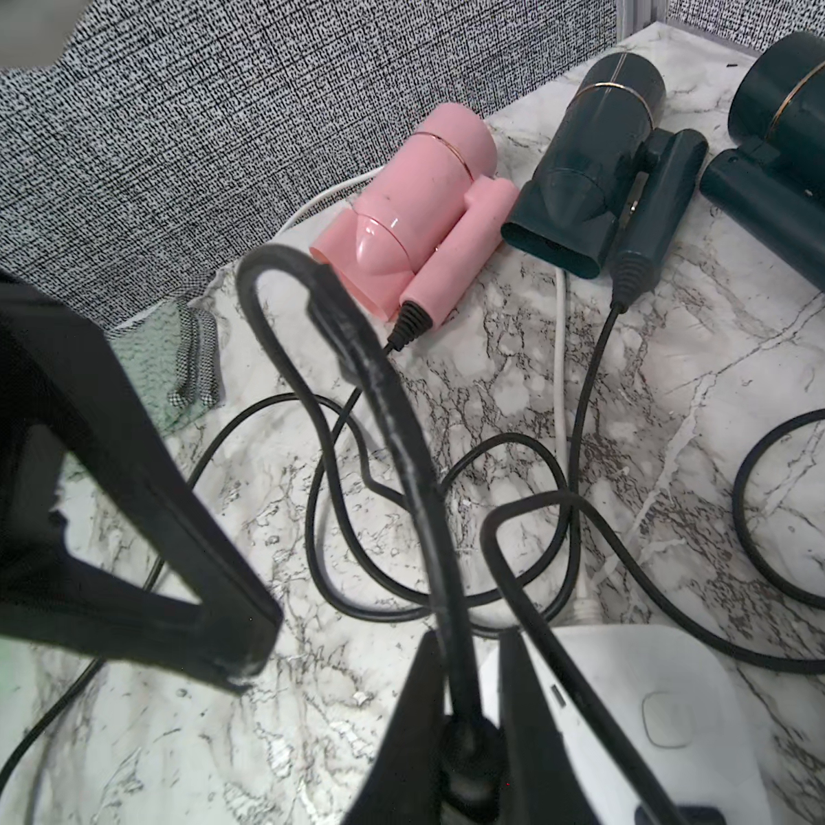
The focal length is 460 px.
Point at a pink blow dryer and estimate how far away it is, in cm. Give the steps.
Pixel: (405, 247)
Endpoints: (376, 177), (479, 270)
Size in pixels = sqrt((479 - 376)**2 + (270 - 177)**2) = 139 px
Actual size ~ 9.7 cm
Depth = focal length * actual size / size in pixels = 460 * 9.7 / 139 = 32.1 cm
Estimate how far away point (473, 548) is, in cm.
24.5
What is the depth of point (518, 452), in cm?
26.7
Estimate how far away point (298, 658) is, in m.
0.237
